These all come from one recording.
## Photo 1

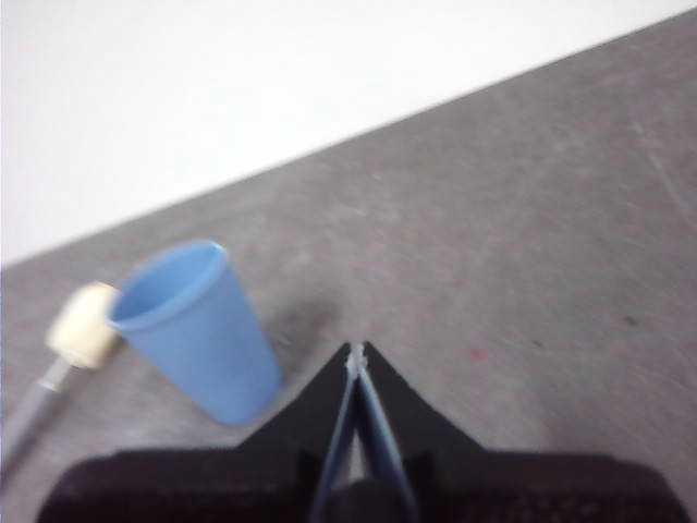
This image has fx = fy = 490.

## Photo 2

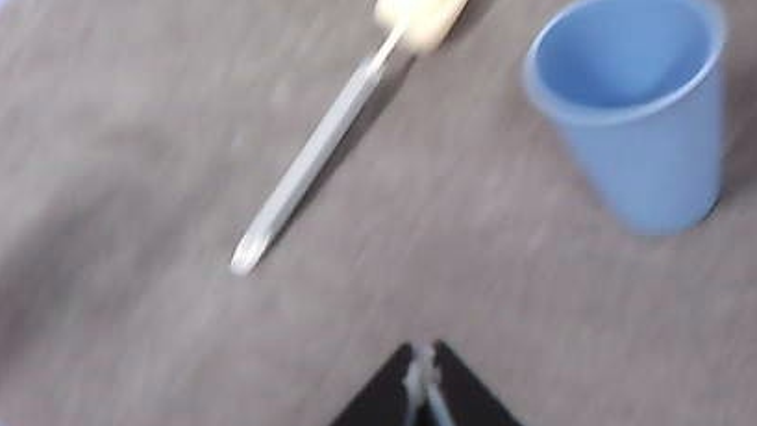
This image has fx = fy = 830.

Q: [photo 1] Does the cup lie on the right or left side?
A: left
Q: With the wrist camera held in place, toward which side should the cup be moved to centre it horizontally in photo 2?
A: left
